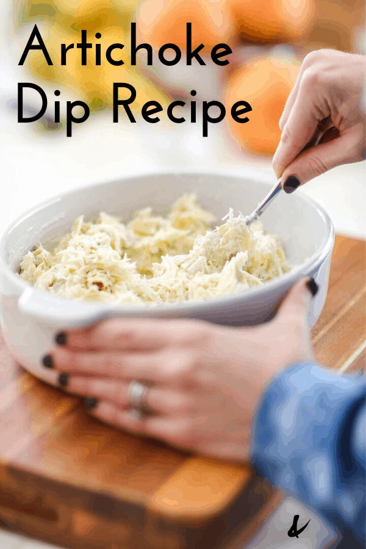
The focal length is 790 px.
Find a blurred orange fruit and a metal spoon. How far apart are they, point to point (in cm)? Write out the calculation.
Blurred orange fruit: at (261, 101), depth ≈ 84.0 cm
Metal spoon: at (277, 188), depth ≈ 54.8 cm
Difference in the image plane ≈ 12.5 cm
Depth difference = 84.0 − 54.8 = 29.2 cm
Distance = √(difference in the image plane² + depth difference²) = √(12.5² + 29.2²) = 31.8 cm
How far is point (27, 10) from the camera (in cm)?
103.4
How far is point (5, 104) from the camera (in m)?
1.025
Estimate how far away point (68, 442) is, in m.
0.432
